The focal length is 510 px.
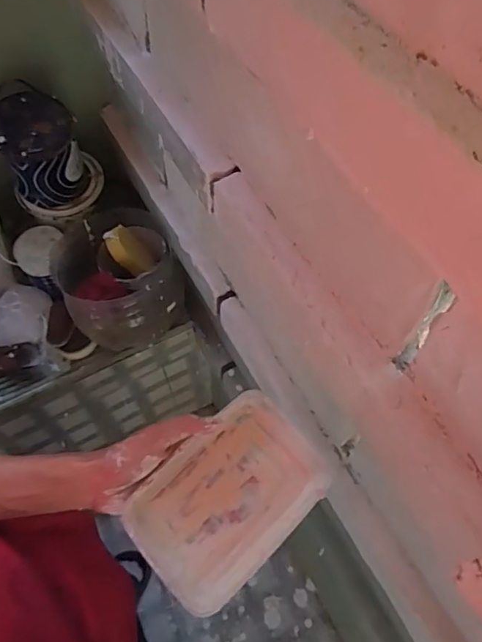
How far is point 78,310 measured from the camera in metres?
0.949

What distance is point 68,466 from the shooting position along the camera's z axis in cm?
42.7

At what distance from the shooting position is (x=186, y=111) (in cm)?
71.8

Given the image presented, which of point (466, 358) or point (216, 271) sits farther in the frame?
point (216, 271)

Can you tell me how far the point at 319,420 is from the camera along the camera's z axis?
766 millimetres

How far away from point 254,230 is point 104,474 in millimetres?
333

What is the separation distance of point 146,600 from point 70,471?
3.547 feet

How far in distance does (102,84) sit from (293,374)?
69.0 centimetres

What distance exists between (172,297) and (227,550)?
2.152 ft

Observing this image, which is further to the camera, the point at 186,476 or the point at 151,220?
the point at 151,220

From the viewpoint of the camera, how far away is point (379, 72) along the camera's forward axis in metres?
0.306

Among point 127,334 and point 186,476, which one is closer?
point 186,476

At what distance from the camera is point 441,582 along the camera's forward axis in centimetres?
63.9

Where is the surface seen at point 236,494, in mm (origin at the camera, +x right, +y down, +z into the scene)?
(-4, 162, 482)

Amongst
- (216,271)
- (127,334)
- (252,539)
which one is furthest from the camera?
(127,334)

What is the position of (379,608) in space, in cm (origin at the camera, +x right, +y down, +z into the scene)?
(24.1, 49.9, 90.3)

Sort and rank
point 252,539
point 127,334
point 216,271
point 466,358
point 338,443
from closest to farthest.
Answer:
point 466,358
point 252,539
point 338,443
point 216,271
point 127,334

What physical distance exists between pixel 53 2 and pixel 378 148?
833mm

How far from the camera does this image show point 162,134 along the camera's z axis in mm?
709

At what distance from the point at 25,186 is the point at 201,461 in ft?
2.438

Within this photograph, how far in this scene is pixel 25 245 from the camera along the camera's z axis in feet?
3.335

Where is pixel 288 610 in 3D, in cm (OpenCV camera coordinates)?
(12.1, 74.1, 133.0)

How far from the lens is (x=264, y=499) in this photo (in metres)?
0.485
